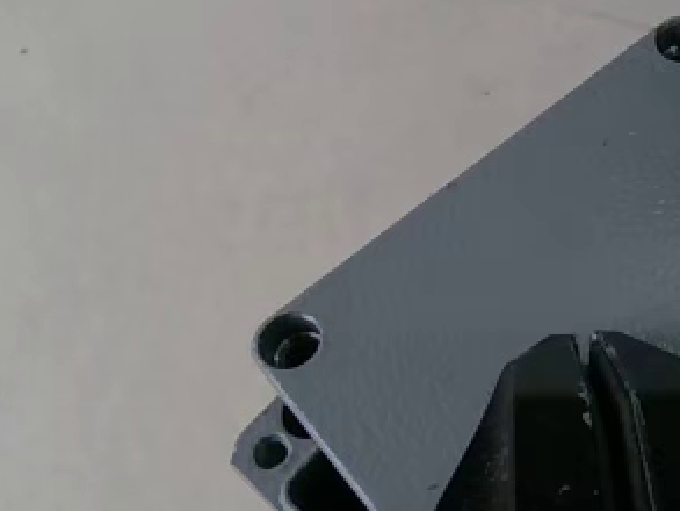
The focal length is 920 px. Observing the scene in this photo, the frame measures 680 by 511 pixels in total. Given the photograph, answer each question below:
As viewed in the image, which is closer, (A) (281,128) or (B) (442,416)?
(B) (442,416)

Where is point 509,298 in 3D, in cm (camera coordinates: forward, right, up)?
(11.3, 2.1, -0.5)

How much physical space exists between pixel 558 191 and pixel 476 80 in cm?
8.7

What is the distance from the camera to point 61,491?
17.7 centimetres

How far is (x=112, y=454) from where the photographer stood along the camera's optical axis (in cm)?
17.8

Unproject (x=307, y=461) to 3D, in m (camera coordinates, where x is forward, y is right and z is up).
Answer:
(0.123, -0.004, -0.027)

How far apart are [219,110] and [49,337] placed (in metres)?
0.061

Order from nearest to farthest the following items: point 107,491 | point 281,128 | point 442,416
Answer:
point 442,416
point 107,491
point 281,128

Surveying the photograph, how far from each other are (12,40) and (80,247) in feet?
0.225

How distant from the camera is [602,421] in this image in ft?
0.278

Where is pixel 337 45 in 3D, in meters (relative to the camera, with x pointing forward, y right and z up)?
(0.216, 0.000, 0.048)

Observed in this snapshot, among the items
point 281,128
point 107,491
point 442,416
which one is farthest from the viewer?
point 281,128

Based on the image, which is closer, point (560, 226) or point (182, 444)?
point (560, 226)

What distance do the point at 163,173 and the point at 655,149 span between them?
0.397 feet

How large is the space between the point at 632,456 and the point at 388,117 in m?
0.138

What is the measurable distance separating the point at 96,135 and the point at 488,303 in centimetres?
13.3

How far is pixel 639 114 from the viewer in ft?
0.395

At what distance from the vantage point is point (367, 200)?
0.191m

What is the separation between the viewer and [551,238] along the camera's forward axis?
115mm

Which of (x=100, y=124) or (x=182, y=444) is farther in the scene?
(x=100, y=124)

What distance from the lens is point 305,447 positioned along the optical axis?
0.124 meters

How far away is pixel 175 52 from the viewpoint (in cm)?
22.7

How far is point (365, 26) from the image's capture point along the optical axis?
21.7 centimetres
